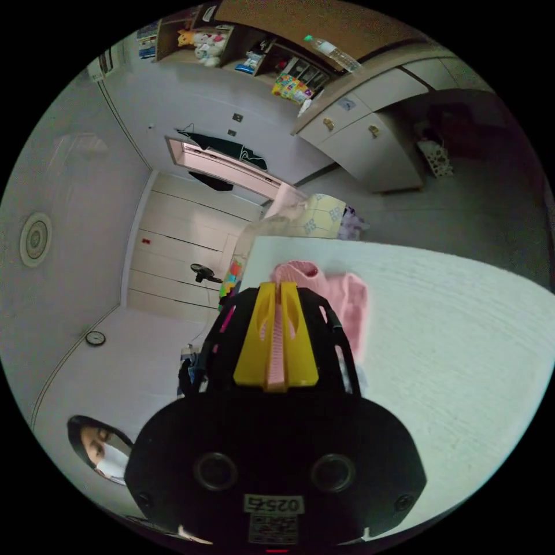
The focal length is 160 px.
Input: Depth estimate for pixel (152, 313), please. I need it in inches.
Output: The depth is 121 in.
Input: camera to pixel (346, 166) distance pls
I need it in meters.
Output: It's 0.88 m away.
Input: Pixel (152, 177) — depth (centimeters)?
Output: I'd say 237 cm.
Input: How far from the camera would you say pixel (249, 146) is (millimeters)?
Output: Around 1529 mm.
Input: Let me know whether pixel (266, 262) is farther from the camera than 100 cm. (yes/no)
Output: no
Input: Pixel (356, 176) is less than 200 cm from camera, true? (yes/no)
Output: yes
